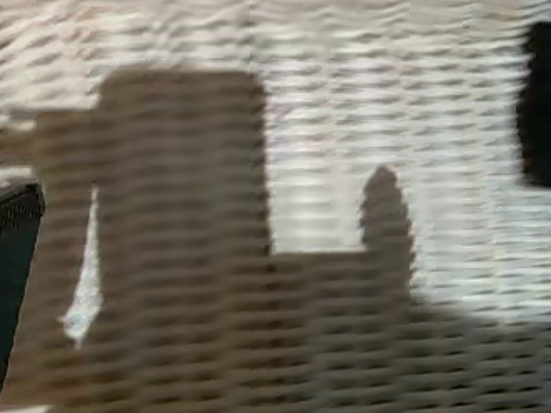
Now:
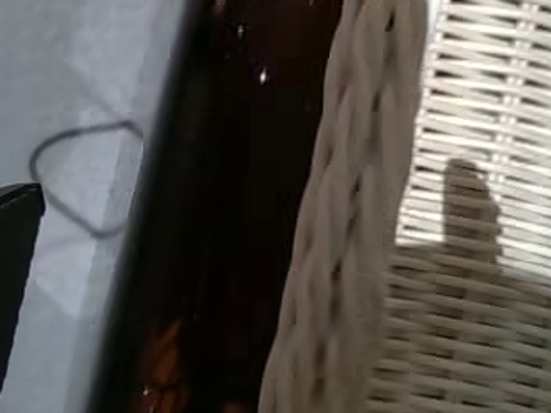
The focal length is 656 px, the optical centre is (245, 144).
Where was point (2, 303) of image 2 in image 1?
on the gripper
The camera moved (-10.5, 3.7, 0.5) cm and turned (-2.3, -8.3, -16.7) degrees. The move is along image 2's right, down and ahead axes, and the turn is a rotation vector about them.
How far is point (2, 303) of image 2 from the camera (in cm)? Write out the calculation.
In image 1: it moves with the camera, so can't triangulate
Depth ≈ 9.3 cm
